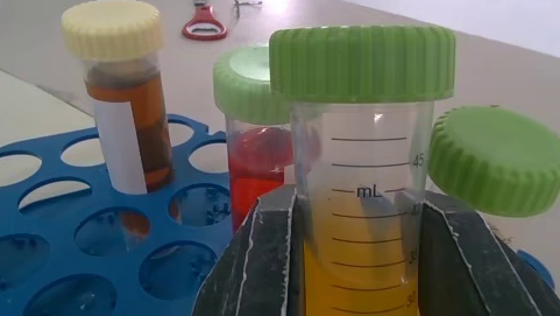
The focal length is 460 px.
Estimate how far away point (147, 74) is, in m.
0.175
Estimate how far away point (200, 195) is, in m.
0.208
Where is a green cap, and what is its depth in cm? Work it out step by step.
Position in the image: (334, 63)
Opposite edges: (270, 64), (454, 64)
Size in the image = 454 - 270 = 184 px
Real size ≈ 3.2 cm
Distance = focal length * real size / size in the image = 460 * 3.2 / 184 = 8.0 cm
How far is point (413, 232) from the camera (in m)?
0.087
